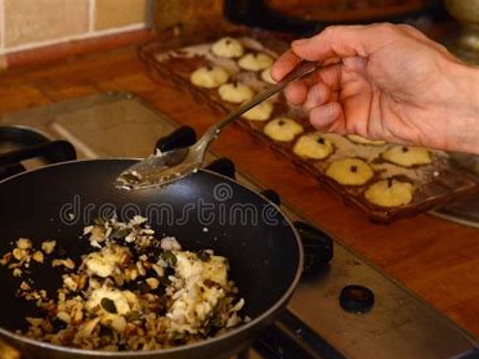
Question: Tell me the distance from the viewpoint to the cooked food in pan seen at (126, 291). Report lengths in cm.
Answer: About 95.6 cm.

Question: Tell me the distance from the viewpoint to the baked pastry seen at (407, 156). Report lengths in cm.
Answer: About 119.9 cm.

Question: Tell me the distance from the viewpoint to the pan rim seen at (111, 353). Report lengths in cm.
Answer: About 82.3 cm.

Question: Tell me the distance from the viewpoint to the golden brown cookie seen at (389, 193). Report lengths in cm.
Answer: About 113.4 cm.

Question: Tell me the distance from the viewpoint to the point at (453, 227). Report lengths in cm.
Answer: About 112.7 cm.

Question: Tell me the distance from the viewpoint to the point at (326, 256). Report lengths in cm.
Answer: About 101.2 cm.

